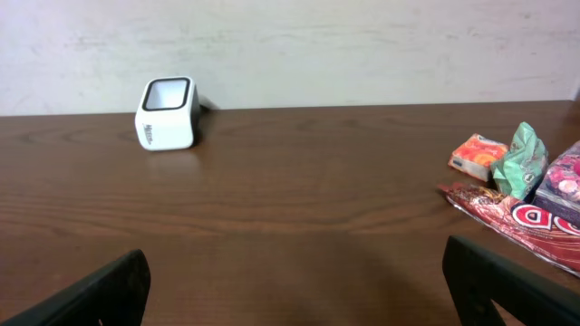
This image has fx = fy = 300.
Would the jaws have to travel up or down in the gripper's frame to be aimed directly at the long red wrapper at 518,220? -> down
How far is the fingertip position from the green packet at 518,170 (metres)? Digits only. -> 0.353
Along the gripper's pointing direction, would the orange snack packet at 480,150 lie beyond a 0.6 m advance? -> no
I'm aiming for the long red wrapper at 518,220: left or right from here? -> right
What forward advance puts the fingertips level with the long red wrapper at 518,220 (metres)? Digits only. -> 0.177
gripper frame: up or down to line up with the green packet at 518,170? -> down
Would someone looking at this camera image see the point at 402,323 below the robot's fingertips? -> yes
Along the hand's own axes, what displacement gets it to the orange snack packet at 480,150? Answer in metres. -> right 0.257, then down 0.078, then forward 0.292
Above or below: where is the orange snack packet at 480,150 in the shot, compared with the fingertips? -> above
